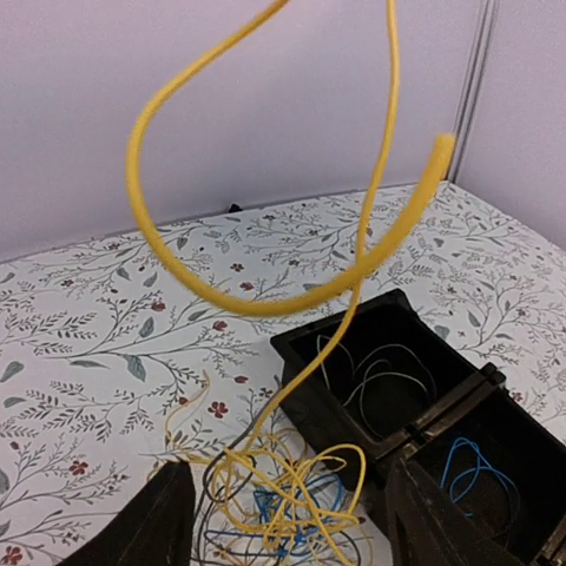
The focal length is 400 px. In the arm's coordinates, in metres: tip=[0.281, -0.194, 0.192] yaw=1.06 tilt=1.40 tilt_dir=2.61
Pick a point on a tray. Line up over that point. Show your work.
Tray: pixel (453, 407)
Going straight down, the gripper lands: below the picture
Error right in the picture ≈ 0.127 m
Error up in the picture ≈ 0.110 m
Picture right, in the arm's axes = (cos(yaw), sin(yaw)) = (cos(1.06), sin(1.06)) = (0.489, 0.872)
Picture up, in the arm's axes = (-sin(yaw), cos(yaw)) = (-0.872, 0.489)
Move = error right · picture right + error up · picture up = 0.127 · (0.489, 0.872) + 0.110 · (-0.872, 0.489) = (-0.034, 0.165) m
Goal = tip + move = (0.281, -0.194) + (-0.034, 0.165) = (0.247, -0.029) m
Length of the move = √((-0.034)² + 0.165²) = 0.168 m
Lined up before moving (within 0.02 m)? 0.168 ≥ 0.02, so no
